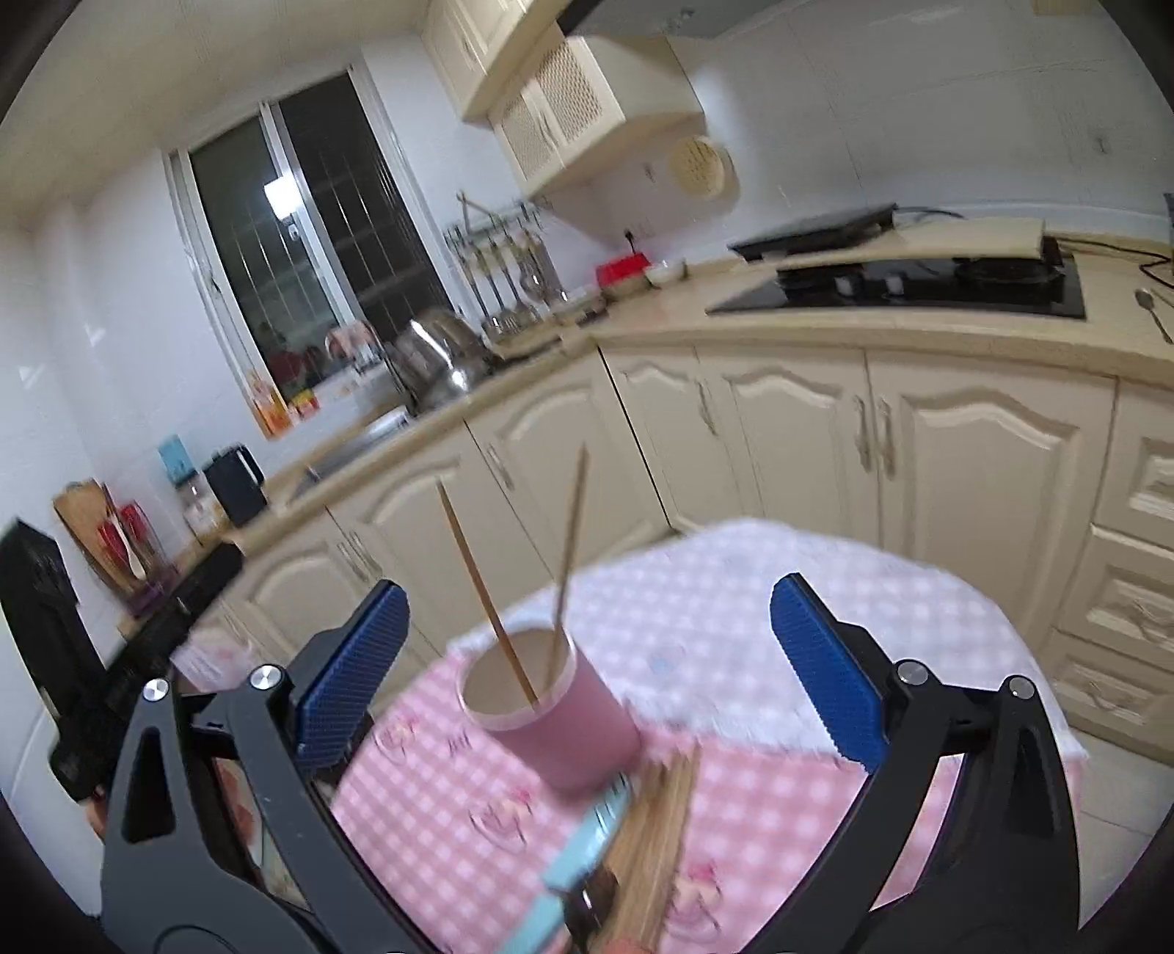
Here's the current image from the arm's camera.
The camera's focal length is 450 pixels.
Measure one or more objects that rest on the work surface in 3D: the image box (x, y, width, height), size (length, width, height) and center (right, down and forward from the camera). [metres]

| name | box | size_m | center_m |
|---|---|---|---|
| pink cup | [460, 627, 181, 167] | [0.078, 0.075, 0.109] | [-0.022, 0.163, 0.274] |

